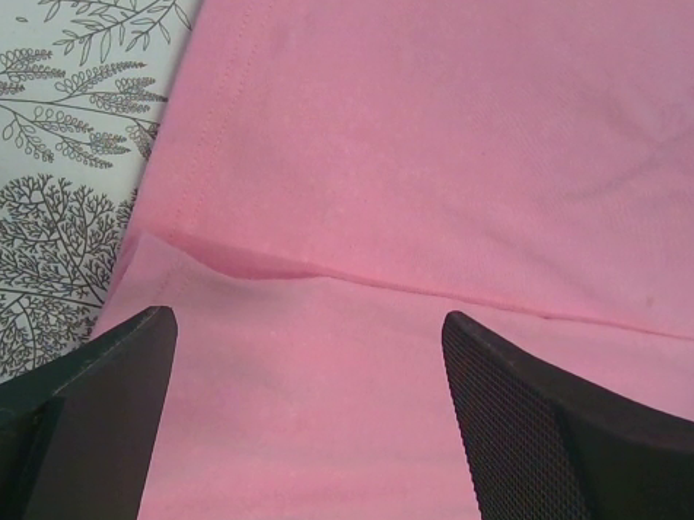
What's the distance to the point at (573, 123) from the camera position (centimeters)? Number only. 26.6
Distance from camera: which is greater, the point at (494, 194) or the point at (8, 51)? point at (494, 194)
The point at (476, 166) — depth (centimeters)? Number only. 24.8
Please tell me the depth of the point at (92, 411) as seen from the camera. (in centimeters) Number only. 9.3
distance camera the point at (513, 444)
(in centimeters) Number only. 9.8
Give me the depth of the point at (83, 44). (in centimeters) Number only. 17.4
